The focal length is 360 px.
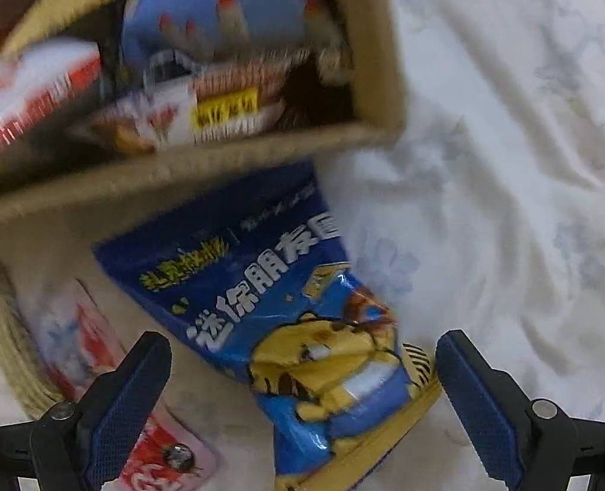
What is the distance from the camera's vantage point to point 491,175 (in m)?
0.123

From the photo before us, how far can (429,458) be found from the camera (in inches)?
4.54

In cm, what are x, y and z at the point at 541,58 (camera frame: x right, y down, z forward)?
(10.8, -8.3, 12.2)

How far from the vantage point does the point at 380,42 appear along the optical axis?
0.052 metres

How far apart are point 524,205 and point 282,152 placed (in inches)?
4.17

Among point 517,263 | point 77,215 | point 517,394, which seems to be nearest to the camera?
point 517,394

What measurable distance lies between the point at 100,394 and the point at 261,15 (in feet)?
0.355

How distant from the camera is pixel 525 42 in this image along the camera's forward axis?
124 millimetres

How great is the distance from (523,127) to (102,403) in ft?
0.561

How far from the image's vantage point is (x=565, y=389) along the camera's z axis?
107mm

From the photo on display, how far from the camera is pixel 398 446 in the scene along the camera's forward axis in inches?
4.65

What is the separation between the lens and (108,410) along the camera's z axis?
6.9 centimetres

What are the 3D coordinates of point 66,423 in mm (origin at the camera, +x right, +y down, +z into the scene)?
(-53, 40, 62)

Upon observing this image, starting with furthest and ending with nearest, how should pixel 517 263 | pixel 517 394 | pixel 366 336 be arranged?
pixel 517 263 > pixel 366 336 > pixel 517 394

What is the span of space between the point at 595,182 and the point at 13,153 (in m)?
0.214

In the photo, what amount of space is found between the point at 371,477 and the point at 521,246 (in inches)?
4.12

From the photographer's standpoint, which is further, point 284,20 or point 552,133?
point 552,133

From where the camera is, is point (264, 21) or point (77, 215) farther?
point (77, 215)

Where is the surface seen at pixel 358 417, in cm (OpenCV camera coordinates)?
(1.5, 4.5, 8.7)

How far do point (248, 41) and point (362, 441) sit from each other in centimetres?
11.4

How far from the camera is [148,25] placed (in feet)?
0.285

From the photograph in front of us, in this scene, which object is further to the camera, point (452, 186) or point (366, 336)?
point (452, 186)

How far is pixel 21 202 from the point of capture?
0.066 m
